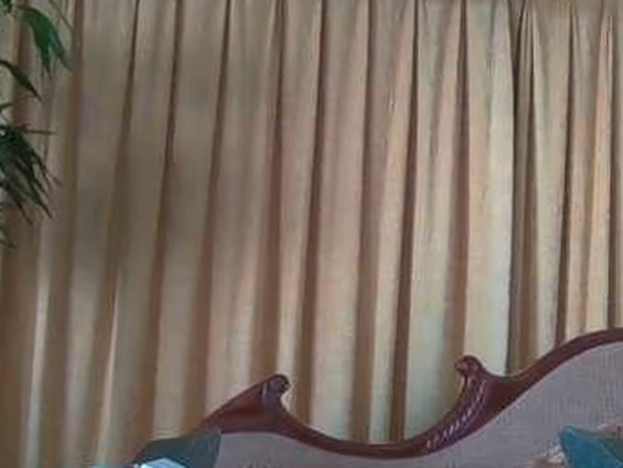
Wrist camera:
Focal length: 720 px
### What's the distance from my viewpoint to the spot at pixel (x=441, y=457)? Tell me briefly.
2.00 m or so.

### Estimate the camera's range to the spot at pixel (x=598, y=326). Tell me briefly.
2.60 m or so.

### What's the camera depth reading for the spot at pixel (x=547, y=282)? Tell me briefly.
Looks like 2.65 m.

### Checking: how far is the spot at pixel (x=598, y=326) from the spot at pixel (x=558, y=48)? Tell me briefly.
Roughly 1.07 m.

